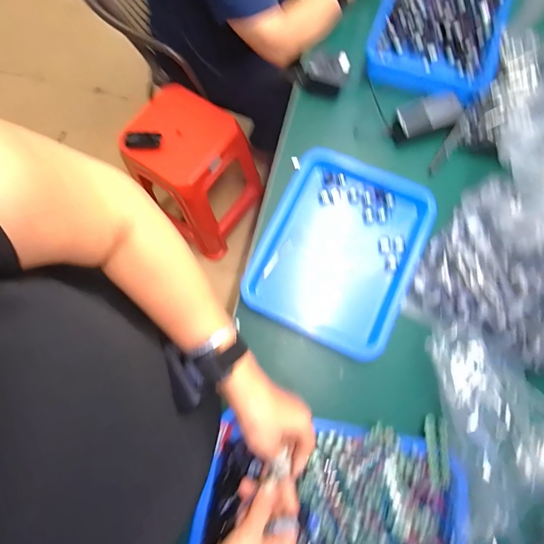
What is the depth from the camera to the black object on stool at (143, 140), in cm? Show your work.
Edge pixels: (124, 140), (161, 140)
Actual span across the line of sight ≈ 10.8 cm
Apparent span = 161 - 124 = 37 px
Focal length ≈ 330 px
Distance = focal length * actual span / apparent span = 330 * 10.8 / 37 = 96.3 cm
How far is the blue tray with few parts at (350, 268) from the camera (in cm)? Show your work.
Edge pixels: (371, 166), (304, 335)
Actual span across the line of sight ≈ 33.5 cm
Apparent span = sqrt((371 - 304)^2 + (335 - 166)^2) = 182 px
Distance = focal length * actual span / apparent span = 330 * 33.5 / 182 = 60.7 cm
